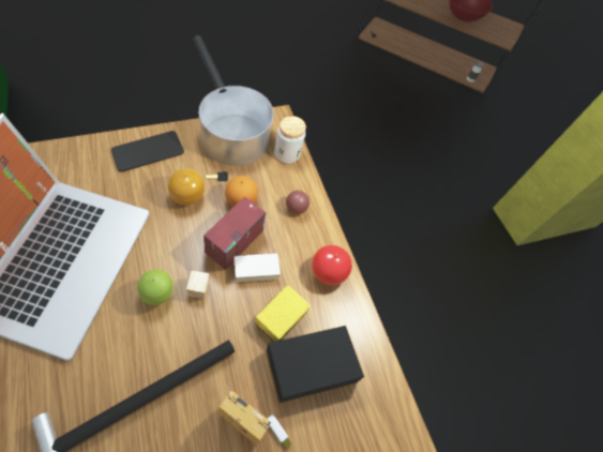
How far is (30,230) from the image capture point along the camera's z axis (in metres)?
0.862

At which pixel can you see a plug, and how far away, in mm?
[279, 432], 770 mm

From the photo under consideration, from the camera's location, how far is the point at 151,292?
0.800 metres

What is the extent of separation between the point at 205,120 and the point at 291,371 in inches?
23.82

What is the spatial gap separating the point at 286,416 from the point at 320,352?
11.9cm

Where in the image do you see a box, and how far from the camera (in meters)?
[313,363], 0.795 meters

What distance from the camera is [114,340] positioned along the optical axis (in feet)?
2.630

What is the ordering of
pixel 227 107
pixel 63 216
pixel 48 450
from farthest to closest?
pixel 227 107 → pixel 63 216 → pixel 48 450

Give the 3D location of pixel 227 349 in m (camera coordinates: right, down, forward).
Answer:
(-0.132, 0.216, 0.805)

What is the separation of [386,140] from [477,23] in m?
0.749

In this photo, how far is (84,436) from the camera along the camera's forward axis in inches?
27.67

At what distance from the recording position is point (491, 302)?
1.744 m

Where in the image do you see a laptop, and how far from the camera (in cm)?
(12,246), 83.7 cm

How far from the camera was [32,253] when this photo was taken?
2.755 feet

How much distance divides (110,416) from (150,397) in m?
0.065

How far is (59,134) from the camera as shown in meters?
1.813

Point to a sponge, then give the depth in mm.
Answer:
[282,314], 842 mm

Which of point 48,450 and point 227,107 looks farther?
point 227,107

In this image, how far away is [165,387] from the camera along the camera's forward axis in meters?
0.757

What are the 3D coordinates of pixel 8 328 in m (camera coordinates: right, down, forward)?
(-0.521, 0.182, 0.767)

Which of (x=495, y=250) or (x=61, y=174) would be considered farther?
(x=495, y=250)
